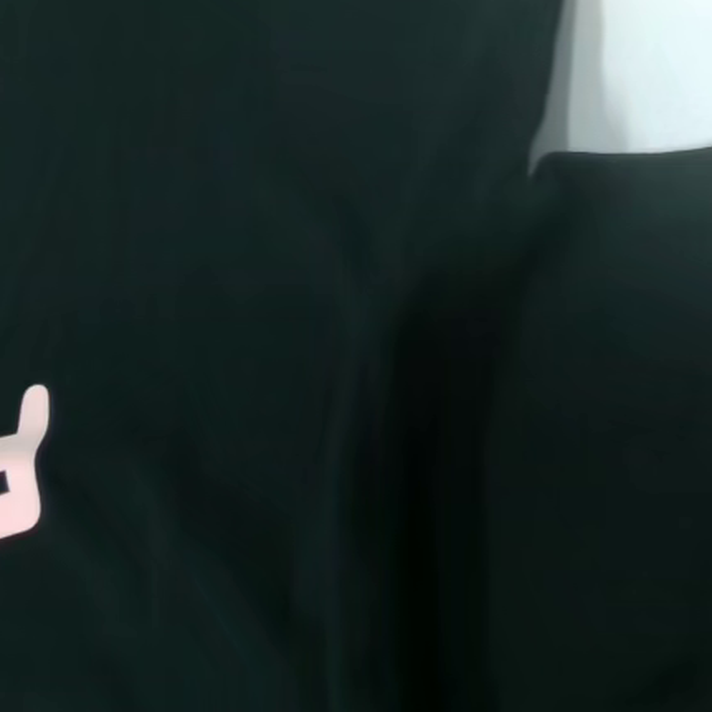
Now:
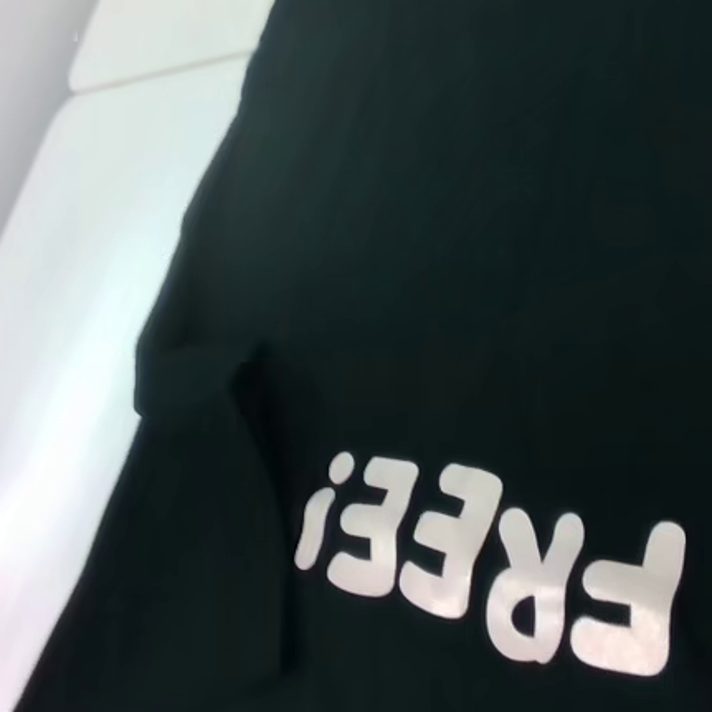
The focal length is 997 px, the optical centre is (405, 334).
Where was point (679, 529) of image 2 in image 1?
[42, 387]
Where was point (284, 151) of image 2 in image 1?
out of view
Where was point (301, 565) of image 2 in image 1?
out of view
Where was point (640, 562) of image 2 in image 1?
[15, 430]
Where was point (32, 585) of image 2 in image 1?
out of view
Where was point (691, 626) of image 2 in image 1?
[57, 469]
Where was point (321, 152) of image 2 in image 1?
out of view
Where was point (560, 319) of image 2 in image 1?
out of view
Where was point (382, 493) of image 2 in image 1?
out of view
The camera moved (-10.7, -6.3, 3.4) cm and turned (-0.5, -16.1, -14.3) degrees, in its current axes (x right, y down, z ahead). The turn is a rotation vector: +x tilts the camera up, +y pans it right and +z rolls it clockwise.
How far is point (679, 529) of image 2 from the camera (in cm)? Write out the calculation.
Match in image 1: (42, 387)
Lens distortion: small
With the camera's turn undone = (42, 387) rotated by (0.5, 16.1, 14.3) degrees = (334, 323)
Shift in x = 334 - 679 = -345 px
Pixels from centre = 334 - 405 = -71 px
Depth = (focal length × move right - pixels from centre × move ahead) / shift = (997 × (-10.7) - (-71) × 3.4) / (-345) = (-10667.9 - (-241.4)) / (-345) = -10426.5 / (-345) = 30.2 cm
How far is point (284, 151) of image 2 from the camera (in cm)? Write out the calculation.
Match in image 1: out of view, so can't triangulate
Depth by eye ≈ 52.9 cm
